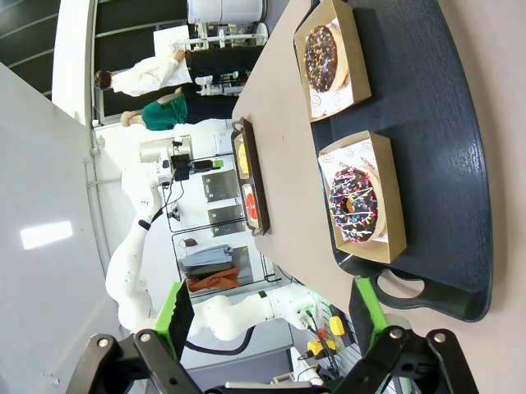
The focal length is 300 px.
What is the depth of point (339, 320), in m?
0.83
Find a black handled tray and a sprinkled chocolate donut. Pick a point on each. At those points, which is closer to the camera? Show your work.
Black handled tray: pixel (419, 107), depth ~ 25.2 cm
Sprinkled chocolate donut: pixel (353, 204), depth ~ 34.0 cm
Depths: 25.2 < 34.0
Closer: black handled tray
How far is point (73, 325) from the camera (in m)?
2.47
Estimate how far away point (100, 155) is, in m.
4.17
